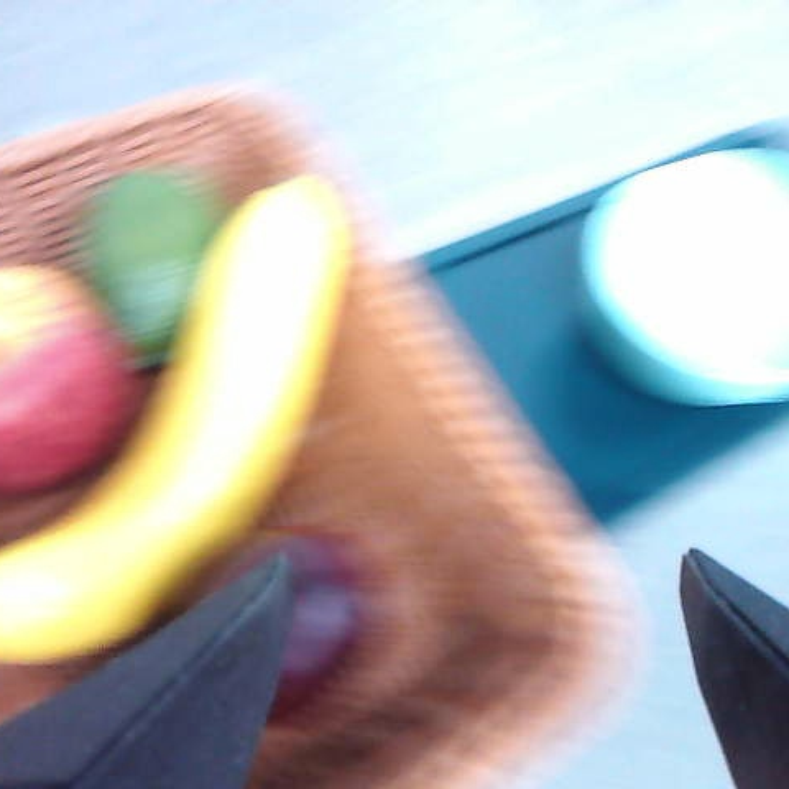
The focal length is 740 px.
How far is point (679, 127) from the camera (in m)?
0.44
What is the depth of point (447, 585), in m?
0.28
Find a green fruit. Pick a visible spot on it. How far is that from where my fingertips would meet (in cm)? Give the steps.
Where the fingertips would meet: pixel (495, 574), depth ≈ 12.3 cm
Green fruit: pixel (148, 247), depth ≈ 27.5 cm
Ahead = object depth − fingertip depth = 27.5 − 12.3 = 15.2 cm
Right of the fingertips ≈ -12.6 cm
Down from the fingertips ≈ -8.4 cm
Total distance = √(ahead² + right² + down²) = √(15.2² + (-12.6)² + (-8.4)²) = 21.5 cm
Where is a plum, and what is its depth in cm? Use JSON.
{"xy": [321, 617], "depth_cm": 21.8}
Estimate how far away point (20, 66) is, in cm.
39.6
